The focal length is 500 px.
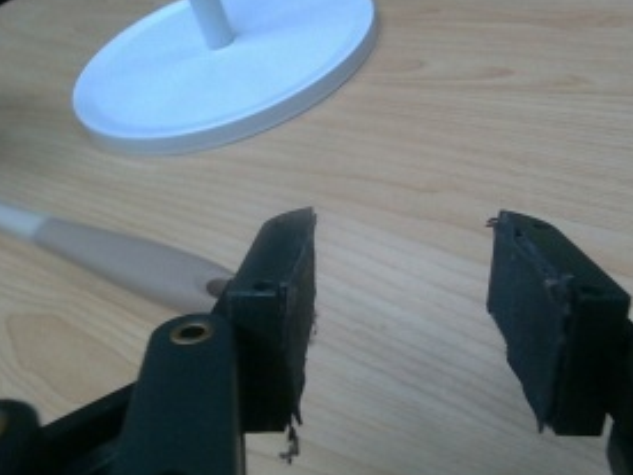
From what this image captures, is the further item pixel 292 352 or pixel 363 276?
pixel 363 276

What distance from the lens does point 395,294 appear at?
0.185 m

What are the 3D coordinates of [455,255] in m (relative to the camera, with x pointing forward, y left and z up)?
(0.189, -0.054, -0.007)

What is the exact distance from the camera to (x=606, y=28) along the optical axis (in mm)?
260

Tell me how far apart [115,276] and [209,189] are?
0.062 m

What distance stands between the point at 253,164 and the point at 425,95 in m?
0.098

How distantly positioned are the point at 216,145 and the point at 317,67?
0.073 meters

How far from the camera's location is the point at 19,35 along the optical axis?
49.4 centimetres

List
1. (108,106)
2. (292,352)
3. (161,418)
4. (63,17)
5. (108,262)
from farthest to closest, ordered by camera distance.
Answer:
(63,17) > (108,106) > (108,262) > (292,352) > (161,418)

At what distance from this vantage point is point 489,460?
13.9cm

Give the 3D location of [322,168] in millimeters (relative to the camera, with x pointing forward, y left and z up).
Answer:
(244, -3, 34)

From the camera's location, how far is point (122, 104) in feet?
1.046

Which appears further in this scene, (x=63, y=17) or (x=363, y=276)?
(x=63, y=17)

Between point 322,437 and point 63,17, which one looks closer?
point 322,437

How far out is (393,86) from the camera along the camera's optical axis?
10.80 inches

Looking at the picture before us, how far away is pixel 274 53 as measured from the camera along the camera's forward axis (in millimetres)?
313

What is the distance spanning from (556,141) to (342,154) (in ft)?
0.325

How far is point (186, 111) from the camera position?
0.960 ft

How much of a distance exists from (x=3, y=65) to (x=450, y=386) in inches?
18.63

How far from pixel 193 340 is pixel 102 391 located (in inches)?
5.56

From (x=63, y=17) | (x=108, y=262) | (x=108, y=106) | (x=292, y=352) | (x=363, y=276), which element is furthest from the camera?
(x=63, y=17)

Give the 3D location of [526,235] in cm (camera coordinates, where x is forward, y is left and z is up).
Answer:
(8.9, -3.8, 0.0)

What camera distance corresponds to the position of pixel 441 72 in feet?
0.891
